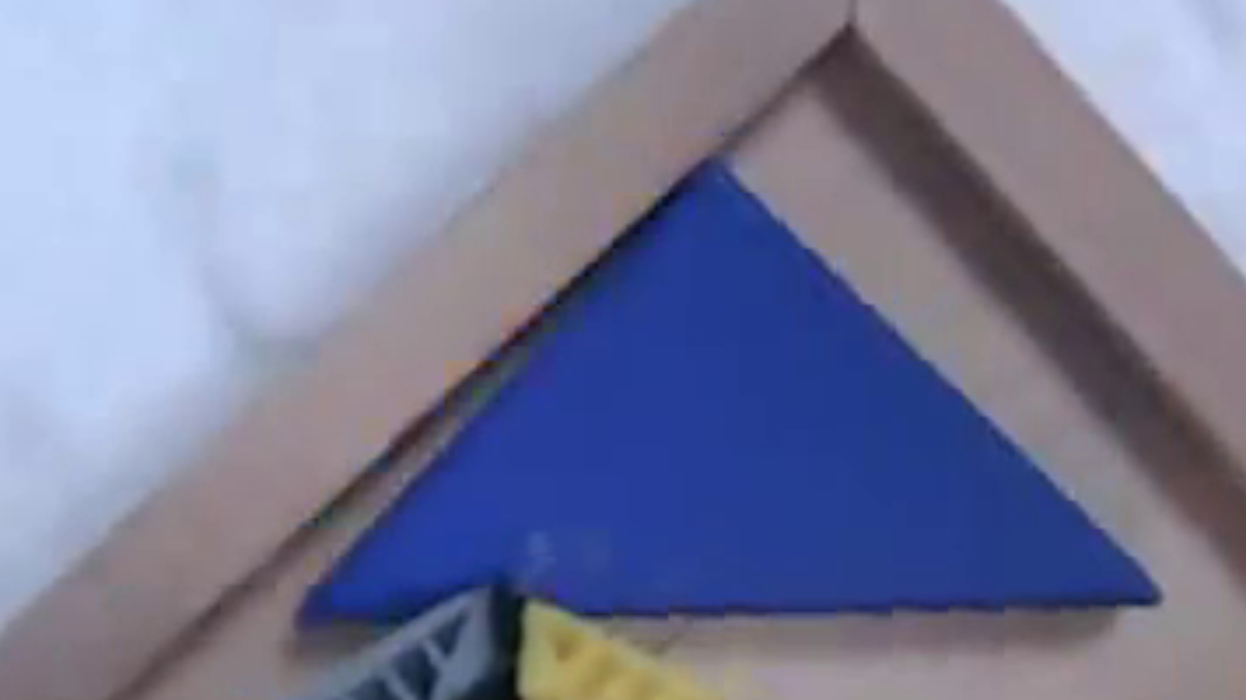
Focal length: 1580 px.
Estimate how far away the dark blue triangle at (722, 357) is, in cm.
12.8
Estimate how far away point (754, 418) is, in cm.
12.8
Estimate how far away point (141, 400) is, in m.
0.132
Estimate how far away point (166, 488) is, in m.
0.128
